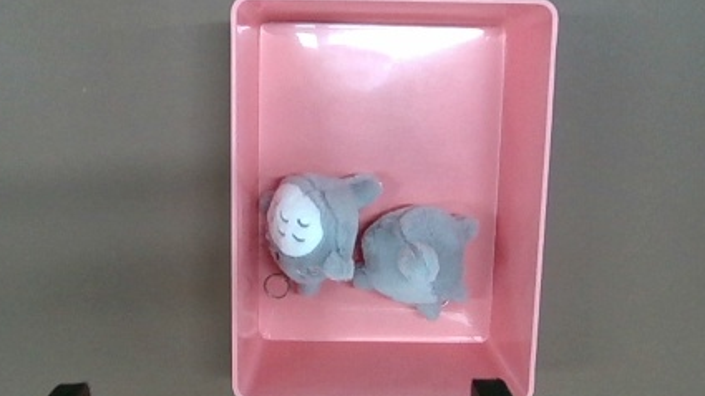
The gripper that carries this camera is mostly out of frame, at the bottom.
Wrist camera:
In the gripper's forward direction, the gap from the tips to the pink bin located at [422, 93] measures 42 cm.
Lining up the fingers on the pink bin located at [422, 93] means moving them 10 cm right and 7 cm up.
The forward distance from the fingertips along the approach axis to the plush toy located at [413, 246] is 35 cm.
The lateral move that lines the hand up with the plush toy located at [413, 246] is 9 cm right.
